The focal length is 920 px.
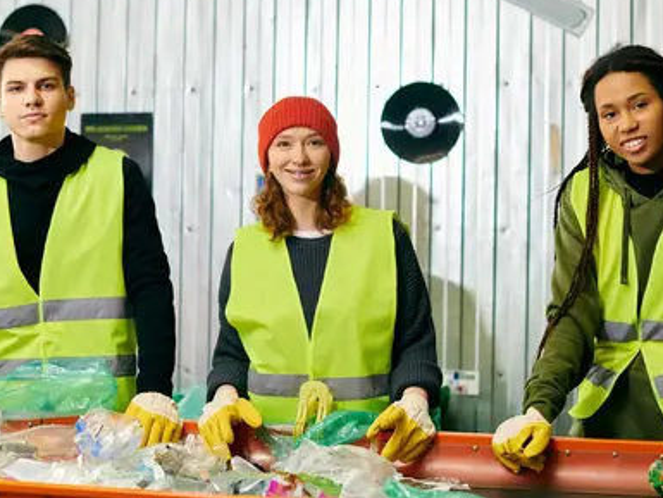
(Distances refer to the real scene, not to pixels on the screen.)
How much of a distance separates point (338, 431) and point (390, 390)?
0.46 meters

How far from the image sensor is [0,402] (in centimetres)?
202

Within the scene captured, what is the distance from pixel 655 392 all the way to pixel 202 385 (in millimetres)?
2179

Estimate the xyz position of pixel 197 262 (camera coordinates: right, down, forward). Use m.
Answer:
(-0.57, 0.06, 3.88)

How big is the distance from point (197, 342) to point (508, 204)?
1405 mm

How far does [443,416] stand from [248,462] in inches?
74.0

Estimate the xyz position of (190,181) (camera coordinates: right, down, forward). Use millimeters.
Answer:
(-596, -283, 3880)

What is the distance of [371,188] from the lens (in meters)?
3.75

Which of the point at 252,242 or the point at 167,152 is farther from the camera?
the point at 167,152

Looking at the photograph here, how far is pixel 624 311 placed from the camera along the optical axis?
6.63 feet

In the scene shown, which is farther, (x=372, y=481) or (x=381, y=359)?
(x=381, y=359)

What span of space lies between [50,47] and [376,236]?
0.97 meters

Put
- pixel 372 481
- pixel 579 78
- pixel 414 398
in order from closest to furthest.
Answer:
pixel 372 481 < pixel 414 398 < pixel 579 78

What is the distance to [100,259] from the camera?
2304mm

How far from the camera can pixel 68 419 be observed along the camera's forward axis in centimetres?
203

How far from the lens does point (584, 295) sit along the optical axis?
6.69 feet

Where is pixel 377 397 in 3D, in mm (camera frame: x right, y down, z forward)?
(117, 372, 2324)

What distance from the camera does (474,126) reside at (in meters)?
3.66

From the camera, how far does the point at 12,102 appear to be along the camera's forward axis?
91.2 inches

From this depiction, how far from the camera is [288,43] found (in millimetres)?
3793

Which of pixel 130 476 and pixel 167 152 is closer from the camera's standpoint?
pixel 130 476

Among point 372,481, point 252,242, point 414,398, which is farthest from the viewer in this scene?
point 252,242

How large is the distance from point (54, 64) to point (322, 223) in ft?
2.62
